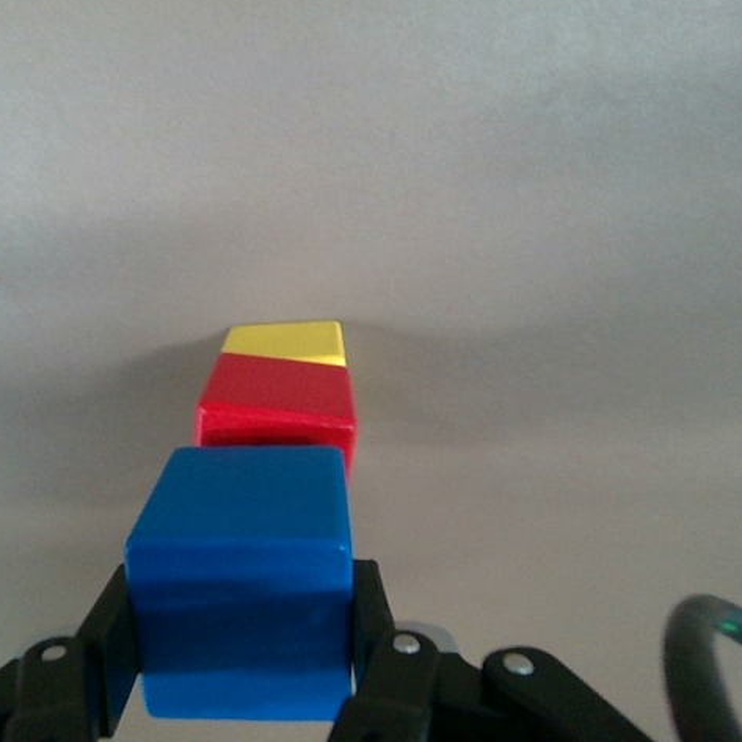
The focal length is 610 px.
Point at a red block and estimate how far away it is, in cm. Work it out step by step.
Location: (259, 400)
Endpoints: (203, 393), (354, 420)
Size in pixels = sqrt((354 - 203)^2 + (420 - 393)^2) = 153 px
True size: about 4.9 cm
Depth = focal length * true size / size in pixels = 610 * 4.9 / 153 = 19.5 cm
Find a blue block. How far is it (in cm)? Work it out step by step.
Location: (239, 546)
Endpoints: (127, 582), (352, 582)
Size in pixels = 352 - 127 = 225 px
True size: about 4.9 cm
Depth = focal length * true size / size in pixels = 610 * 4.9 / 225 = 13.3 cm
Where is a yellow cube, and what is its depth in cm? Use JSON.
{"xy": [298, 341], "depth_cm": 25.2}
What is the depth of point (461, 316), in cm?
27.0
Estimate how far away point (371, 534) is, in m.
0.313
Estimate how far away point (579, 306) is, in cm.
26.6
